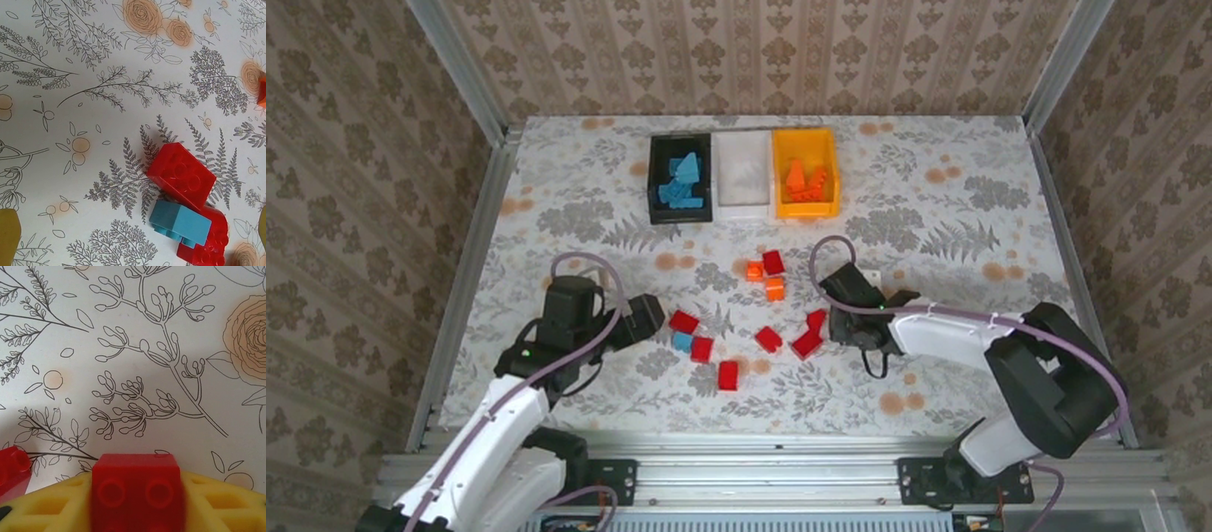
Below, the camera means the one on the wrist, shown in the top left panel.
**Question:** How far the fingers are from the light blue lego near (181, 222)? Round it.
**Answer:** 0.09 meters

